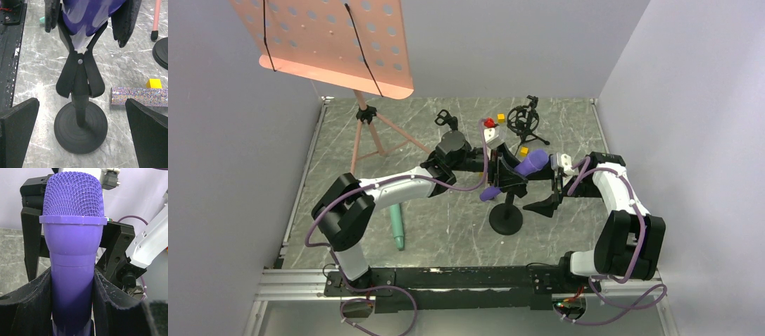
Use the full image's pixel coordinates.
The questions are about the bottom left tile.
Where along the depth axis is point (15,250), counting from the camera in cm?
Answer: 48.3 centimeters
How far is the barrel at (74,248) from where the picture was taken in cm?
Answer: 9.8 centimeters
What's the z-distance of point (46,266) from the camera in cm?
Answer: 47.3 centimeters
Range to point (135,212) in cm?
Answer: 64.9 centimeters
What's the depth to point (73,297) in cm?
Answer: 10.9 centimeters
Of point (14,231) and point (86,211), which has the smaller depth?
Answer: point (86,211)
